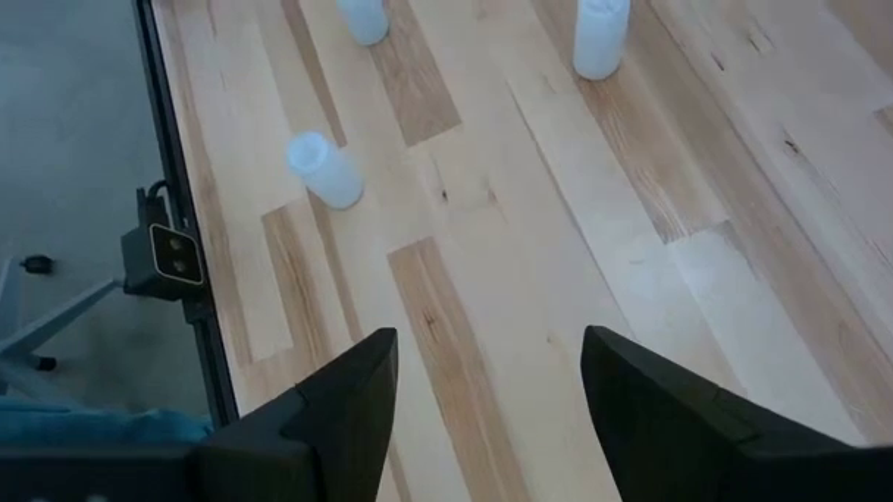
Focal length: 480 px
Question: If I poke the stubby white bottle @ (599, 52) on its right side, will it slide toward the centre of the photo?
Answer: yes

Question: If the stubby white bottle @ (599, 52) swapped spots with whatever lies at the centre of the frame, would the centre item head right or left?
Answer: right

